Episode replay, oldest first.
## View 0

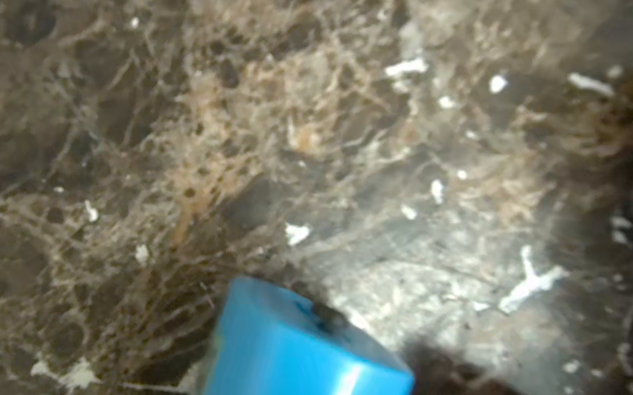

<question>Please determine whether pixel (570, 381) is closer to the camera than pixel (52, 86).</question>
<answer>No</answer>
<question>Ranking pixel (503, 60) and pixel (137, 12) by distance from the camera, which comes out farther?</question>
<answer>Ranking pixel (503, 60) and pixel (137, 12) by depth, the farther comes out as pixel (503, 60).</answer>
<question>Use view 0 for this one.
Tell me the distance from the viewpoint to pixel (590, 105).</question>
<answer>Relative to the camera, pixel (590, 105) sits at a depth of 0.112 metres.</answer>
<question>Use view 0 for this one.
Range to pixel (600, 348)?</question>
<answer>As far as I can tell, pixel (600, 348) is 0.118 metres from the camera.</answer>
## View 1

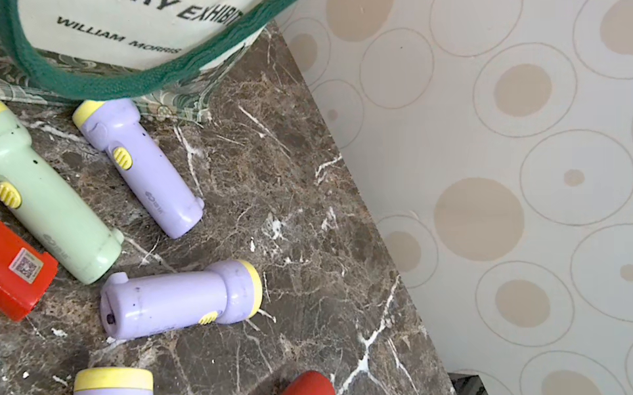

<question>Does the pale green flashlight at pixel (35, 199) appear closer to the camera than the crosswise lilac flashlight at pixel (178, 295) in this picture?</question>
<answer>Yes</answer>
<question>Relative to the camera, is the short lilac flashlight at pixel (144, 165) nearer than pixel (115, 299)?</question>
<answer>No</answer>
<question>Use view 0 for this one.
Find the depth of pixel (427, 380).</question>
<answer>The distance from the camera to pixel (427, 380) is 0.107 metres.</answer>
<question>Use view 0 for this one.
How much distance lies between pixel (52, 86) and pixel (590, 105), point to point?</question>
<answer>In the real scene, pixel (52, 86) and pixel (590, 105) are separated by 0.114 metres, point to point.</answer>
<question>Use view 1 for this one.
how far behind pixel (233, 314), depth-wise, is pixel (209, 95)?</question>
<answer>From the camera, pixel (209, 95) is more distant than pixel (233, 314) by 0.115 metres.</answer>
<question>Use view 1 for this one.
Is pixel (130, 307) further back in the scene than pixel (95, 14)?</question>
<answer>Yes</answer>
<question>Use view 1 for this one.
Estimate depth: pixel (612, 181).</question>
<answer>Pixel (612, 181) has a depth from the camera of 0.583 metres.</answer>
